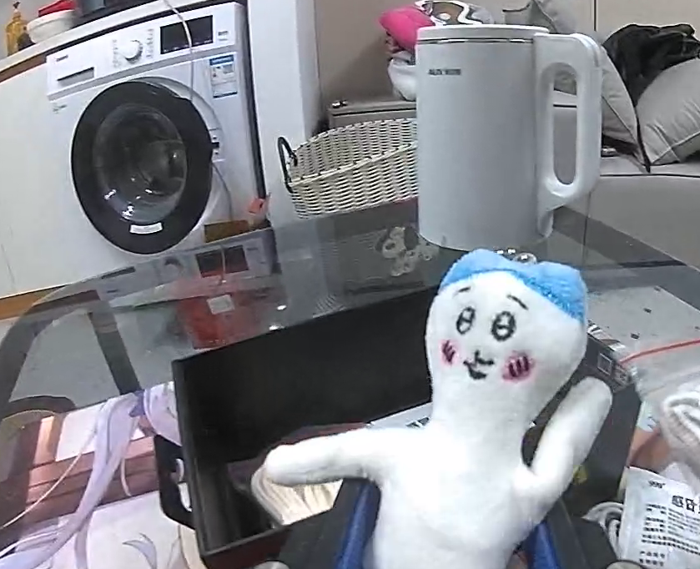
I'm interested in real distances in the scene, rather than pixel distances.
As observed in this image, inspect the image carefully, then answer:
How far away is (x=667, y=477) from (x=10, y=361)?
0.57 metres

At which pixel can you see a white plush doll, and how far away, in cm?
(453, 475), 9.2 cm

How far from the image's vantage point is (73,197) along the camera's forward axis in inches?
57.22

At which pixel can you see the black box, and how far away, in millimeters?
(285,392), 257 millimeters

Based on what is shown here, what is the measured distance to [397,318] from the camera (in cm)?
26.6

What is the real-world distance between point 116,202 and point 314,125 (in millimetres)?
636

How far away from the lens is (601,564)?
0.234ft

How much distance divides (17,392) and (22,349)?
0.10m

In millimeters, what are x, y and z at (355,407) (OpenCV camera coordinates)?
(2, 67, 275)

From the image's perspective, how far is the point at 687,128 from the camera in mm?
1156

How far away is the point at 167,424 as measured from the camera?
0.31m

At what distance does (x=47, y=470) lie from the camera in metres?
0.28

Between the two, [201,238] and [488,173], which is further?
[201,238]

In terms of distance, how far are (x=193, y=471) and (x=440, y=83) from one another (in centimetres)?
40.7

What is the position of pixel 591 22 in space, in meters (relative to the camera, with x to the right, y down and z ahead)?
(0.867, -1.054, 1.644)

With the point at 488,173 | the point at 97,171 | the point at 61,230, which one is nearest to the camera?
the point at 488,173

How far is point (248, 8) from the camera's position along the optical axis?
123.7 cm

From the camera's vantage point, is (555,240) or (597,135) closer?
(597,135)

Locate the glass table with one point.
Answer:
(60, 325)

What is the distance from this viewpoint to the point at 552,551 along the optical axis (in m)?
0.08
